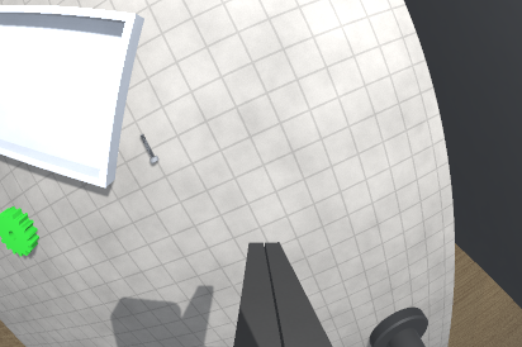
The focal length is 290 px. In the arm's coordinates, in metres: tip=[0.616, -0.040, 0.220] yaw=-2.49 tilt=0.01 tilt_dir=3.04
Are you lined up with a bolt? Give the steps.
Bolt: pixel (150, 150)
Where the gripper would land: (248, 151)
Gap right in the picture ≈ -0.084 m
Gap up in the picture ≈ 0.002 m
Picture right, in the arm's axes = (cos(yaw), sin(yaw)) = (cos(-2.49), sin(-2.49)) = (-0.795, -0.606)
Picture up, in the arm's axes = (-sin(yaw), cos(yaw)) = (0.606, -0.795)
Move = gap right × picture right + gap up × picture up = -0.084 × (-0.795, -0.606) + 0.002 × (0.606, -0.795) = (0.068, 0.049) m
Goal = tip + move = (0.616, -0.040) + (0.068, 0.049) = (0.684, 0.009) m
Distance to move = √(0.068² + 0.049²) = 0.084 m
Lined up (within 0.02 m)? 0.084 ≥ 0.02, so no
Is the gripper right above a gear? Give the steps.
Gear: pixel (19, 227)
Where the gripper would land: (248, 151)
Gap right in the picture ≈ -0.249 m
Gap up in the picture ≈ -0.079 m
Picture right, in the arm's axes = (cos(yaw), sin(yaw)) = (cos(-2.49), sin(-2.49)) = (-0.795, -0.606)
Picture up, in the arm's axes = (-sin(yaw), cos(yaw)) = (0.606, -0.795)
Move = gap right × picture right + gap up × picture up = -0.249 × (-0.795, -0.606) + (-0.079) × (0.606, -0.795) = (0.150, 0.214) m
Goal = tip + move = (0.616, -0.040) + (0.150, 0.214) = (0.766, 0.174) m
Distance to move = √(0.150² + 0.214²) = 0.261 m
Lined up (within 0.02 m)? 0.261 ≥ 0.02, so no
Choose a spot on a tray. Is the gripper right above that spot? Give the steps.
Tray: pixel (44, 85)
Where the gripper would land: (248, 151)
Gap right in the picture ≈ -0.189 m
Gap up in the picture ≈ 0.066 m
Picture right, in the arm's axes = (cos(yaw), sin(yaw)) = (cos(-2.49), sin(-2.49)) = (-0.795, -0.606)
Picture up, in the arm's axes = (-sin(yaw), cos(yaw)) = (0.606, -0.795)
Move = gap right × picture right + gap up × picture up = -0.189 × (-0.795, -0.606) + 0.066 × (0.606, -0.795) = (0.190, 0.062) m
Goal = tip + move = (0.616, -0.040) + (0.190, 0.062) = (0.806, 0.022) m
Distance to move = √(0.190² + 0.062²) = 0.200 m
Lined up (within 0.02 m)? 0.200 ≥ 0.02, so no
